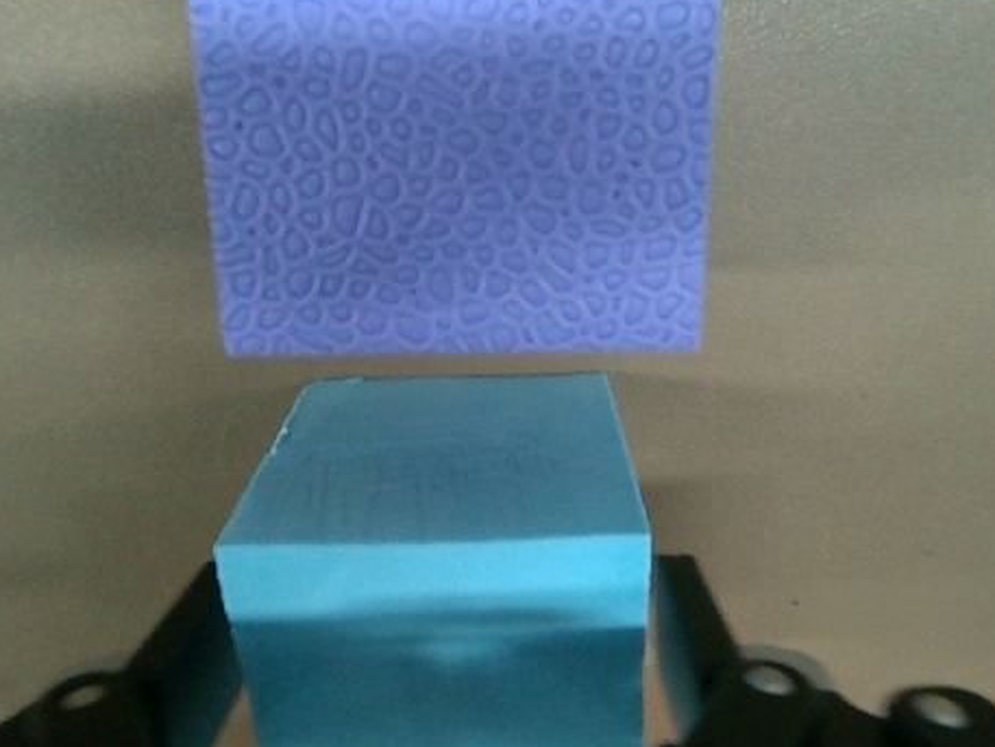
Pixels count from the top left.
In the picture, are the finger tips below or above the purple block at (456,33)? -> below
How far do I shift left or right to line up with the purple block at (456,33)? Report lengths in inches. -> right by 0.2
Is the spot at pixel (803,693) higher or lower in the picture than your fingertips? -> lower
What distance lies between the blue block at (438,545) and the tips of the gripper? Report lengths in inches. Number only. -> 2.2
